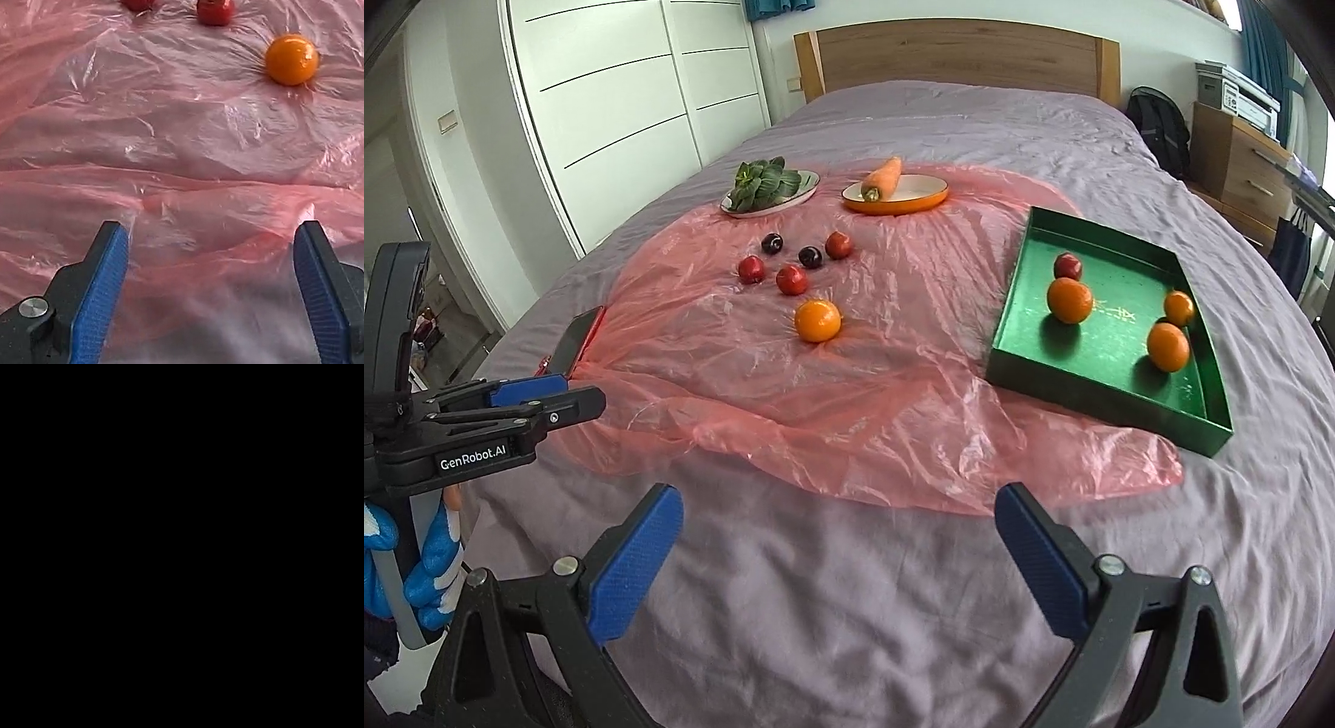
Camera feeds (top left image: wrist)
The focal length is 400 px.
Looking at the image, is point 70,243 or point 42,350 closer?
point 42,350

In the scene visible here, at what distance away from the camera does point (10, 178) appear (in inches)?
9.10

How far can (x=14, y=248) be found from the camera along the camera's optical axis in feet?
0.690

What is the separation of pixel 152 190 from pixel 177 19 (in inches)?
6.45

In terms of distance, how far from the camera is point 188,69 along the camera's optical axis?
11.11 inches

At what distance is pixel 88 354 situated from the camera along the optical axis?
0.082 metres

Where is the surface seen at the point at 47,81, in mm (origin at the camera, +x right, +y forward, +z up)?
(-98, 268, 69)

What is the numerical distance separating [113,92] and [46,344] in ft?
0.701

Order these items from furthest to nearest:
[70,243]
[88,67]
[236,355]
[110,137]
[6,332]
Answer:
[88,67] → [110,137] → [70,243] → [236,355] → [6,332]

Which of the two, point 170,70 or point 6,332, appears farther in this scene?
point 170,70

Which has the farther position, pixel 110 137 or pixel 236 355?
pixel 110 137

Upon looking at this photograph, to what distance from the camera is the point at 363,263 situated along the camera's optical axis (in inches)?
8.30

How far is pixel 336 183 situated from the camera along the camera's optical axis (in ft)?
0.774

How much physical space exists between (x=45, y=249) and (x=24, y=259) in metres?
0.013

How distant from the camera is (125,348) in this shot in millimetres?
193

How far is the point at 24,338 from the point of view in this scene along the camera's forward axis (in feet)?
0.238

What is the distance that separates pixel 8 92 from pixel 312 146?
216mm

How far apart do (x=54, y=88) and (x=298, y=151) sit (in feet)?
0.567

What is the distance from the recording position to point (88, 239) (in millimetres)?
215

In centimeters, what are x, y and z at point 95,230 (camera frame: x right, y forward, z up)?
(-4.8, 21.7, -2.7)

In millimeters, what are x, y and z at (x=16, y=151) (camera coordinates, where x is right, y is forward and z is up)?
(-107, 241, 17)

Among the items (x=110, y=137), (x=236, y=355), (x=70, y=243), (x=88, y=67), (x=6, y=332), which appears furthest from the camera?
(x=88, y=67)

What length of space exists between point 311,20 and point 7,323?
1.078 ft
